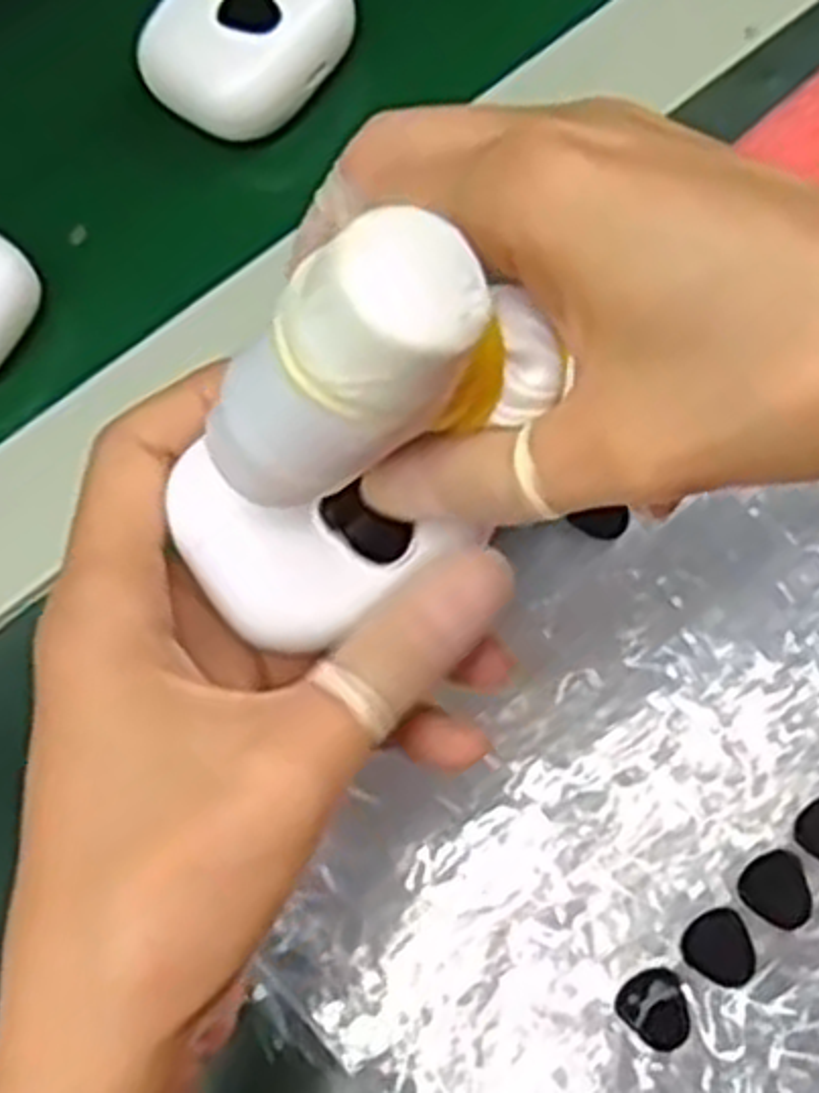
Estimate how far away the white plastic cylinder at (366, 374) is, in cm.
20.5
